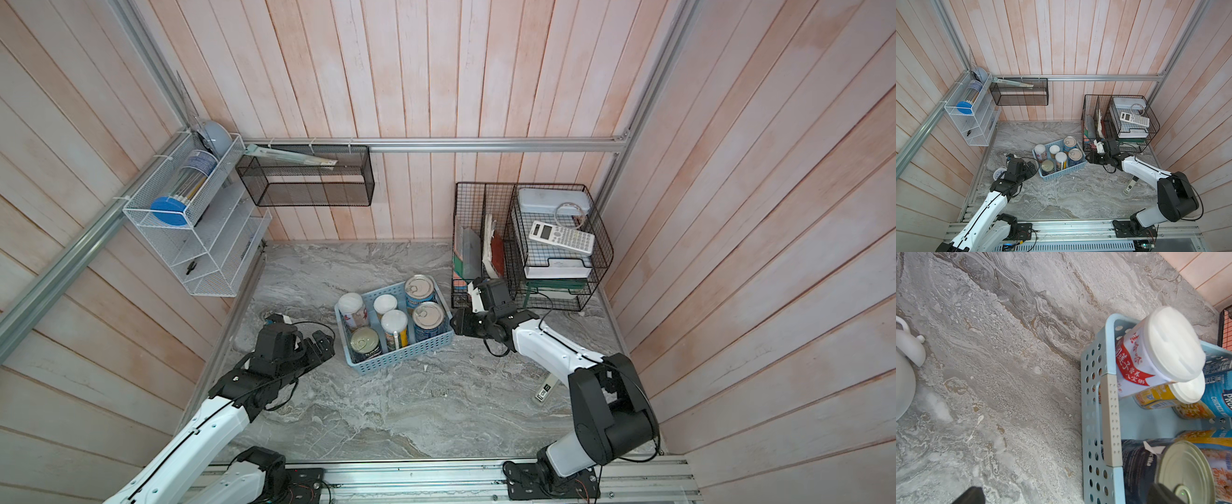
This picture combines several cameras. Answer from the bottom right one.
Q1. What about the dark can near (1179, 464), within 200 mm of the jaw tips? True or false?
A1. true

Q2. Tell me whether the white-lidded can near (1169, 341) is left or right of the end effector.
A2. right

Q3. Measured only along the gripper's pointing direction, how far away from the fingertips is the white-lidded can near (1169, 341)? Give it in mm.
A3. approximately 84 mm

